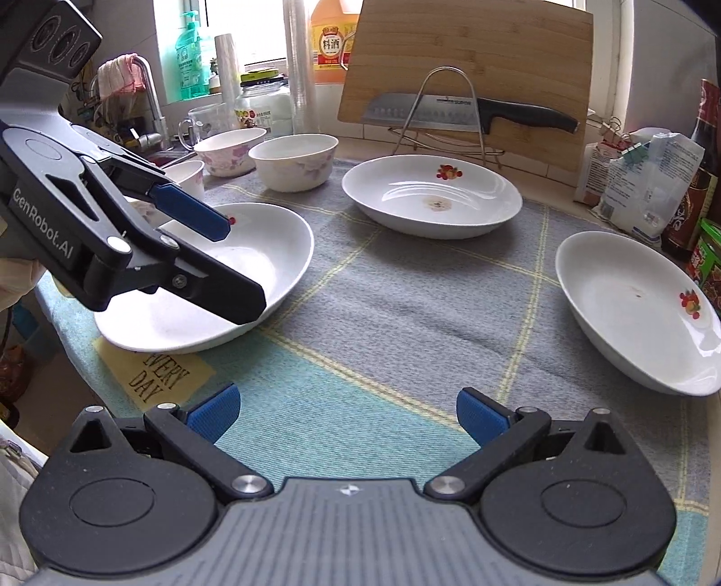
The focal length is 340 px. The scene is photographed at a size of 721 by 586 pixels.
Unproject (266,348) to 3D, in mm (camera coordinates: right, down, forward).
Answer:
(-53, 25, 204)

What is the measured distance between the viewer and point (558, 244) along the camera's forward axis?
0.915 ft

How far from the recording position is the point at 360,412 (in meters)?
0.170

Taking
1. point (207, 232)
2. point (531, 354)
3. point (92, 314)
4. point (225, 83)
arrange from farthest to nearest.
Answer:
point (225, 83) > point (92, 314) > point (207, 232) > point (531, 354)

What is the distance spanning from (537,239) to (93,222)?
0.334 m

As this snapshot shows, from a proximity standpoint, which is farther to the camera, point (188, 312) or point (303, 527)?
point (188, 312)

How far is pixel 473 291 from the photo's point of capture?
23.4 cm

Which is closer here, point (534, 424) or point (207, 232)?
point (534, 424)

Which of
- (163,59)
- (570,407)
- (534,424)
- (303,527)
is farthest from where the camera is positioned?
(163,59)

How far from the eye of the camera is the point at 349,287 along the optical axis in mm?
242

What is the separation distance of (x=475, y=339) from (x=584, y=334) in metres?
0.087

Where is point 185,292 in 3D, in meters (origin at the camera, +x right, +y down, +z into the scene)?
(-0.060, -0.006, 0.112)

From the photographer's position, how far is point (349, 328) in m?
0.213

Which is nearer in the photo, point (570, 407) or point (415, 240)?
point (570, 407)

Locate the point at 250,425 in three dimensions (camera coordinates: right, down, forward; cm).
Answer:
(-5.3, 6.1, 16.3)

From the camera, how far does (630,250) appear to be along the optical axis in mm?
227

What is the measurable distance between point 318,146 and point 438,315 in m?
0.293

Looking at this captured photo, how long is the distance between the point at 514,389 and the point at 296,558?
16.7 cm

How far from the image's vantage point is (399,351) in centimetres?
19.8

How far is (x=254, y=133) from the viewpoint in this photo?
0.449 m

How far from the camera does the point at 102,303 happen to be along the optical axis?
0.073m

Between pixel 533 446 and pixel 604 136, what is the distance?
46.2 cm

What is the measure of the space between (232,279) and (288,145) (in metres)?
0.341
